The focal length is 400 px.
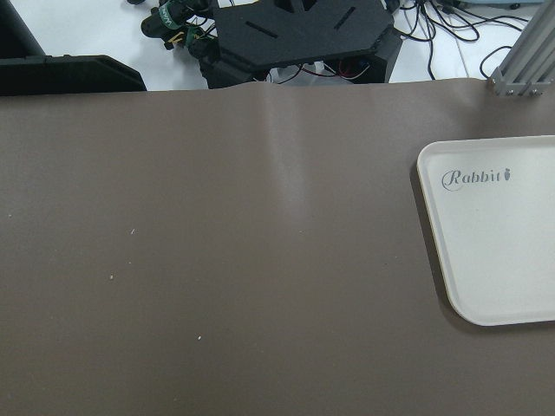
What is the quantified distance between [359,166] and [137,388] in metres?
0.34

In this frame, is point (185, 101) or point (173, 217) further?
point (185, 101)

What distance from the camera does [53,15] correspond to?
0.76m

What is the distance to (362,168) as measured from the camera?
49.7 centimetres

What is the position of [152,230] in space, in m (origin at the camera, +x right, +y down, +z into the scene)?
(-0.143, 0.023, 0.460)

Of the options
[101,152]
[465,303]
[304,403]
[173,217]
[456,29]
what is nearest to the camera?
[304,403]

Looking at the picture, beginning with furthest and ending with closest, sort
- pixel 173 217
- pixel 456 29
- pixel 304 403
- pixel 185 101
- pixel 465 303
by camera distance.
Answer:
pixel 456 29 → pixel 185 101 → pixel 173 217 → pixel 465 303 → pixel 304 403

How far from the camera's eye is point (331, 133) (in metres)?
0.52

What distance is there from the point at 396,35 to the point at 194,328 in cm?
48.6

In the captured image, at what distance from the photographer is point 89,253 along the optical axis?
44.7 cm

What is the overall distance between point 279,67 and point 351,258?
285 millimetres

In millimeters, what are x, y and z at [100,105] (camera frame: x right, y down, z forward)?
(-235, -139, 532)

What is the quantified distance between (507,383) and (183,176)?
1.354ft

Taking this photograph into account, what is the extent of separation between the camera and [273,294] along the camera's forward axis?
1.414 feet

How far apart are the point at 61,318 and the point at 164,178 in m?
0.19

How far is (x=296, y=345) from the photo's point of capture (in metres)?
0.41

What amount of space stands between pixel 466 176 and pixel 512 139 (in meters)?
0.09

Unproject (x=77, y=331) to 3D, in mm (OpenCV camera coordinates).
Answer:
(-205, 124, 412)

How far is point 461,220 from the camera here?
467 mm

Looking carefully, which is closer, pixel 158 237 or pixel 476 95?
pixel 158 237

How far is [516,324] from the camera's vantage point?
420mm

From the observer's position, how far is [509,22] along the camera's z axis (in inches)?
30.78

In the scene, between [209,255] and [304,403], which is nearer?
[304,403]
